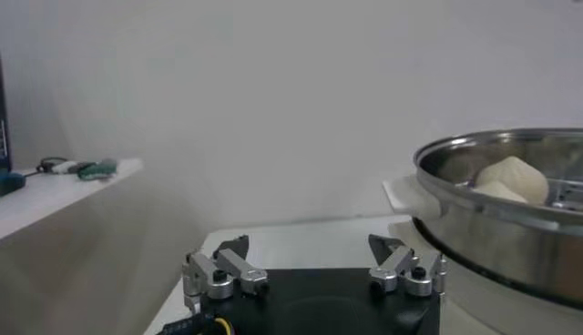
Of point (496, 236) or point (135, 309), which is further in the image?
point (135, 309)

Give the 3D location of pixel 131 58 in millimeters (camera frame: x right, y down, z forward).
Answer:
(-347, -238, 632)

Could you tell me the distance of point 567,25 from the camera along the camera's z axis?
22.28 inches

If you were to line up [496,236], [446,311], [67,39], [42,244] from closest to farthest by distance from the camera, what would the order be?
[496,236] → [446,311] → [67,39] → [42,244]

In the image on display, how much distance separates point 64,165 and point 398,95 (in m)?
0.667

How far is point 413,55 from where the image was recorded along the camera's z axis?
0.599m

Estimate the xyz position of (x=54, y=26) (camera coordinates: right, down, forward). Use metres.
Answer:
(-0.504, -0.301, 0.621)

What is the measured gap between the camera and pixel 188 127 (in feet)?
2.195

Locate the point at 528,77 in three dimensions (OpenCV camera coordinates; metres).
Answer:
(0.474, -0.187, 0.598)

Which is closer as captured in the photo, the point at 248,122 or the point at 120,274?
the point at 248,122

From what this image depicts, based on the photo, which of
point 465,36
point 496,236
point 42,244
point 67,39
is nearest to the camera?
point 496,236

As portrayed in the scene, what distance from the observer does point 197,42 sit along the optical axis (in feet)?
2.018

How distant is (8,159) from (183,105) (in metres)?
0.317

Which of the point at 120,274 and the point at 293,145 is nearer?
the point at 293,145

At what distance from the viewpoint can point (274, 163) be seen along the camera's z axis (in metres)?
0.683

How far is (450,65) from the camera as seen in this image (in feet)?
1.968

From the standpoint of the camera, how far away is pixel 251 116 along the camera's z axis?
25.76 inches

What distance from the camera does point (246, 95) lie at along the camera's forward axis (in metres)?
0.641

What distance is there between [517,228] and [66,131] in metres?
0.846

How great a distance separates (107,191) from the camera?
2.383ft

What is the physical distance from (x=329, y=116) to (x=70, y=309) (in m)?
0.893

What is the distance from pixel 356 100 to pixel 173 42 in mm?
401

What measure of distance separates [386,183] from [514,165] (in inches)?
6.44
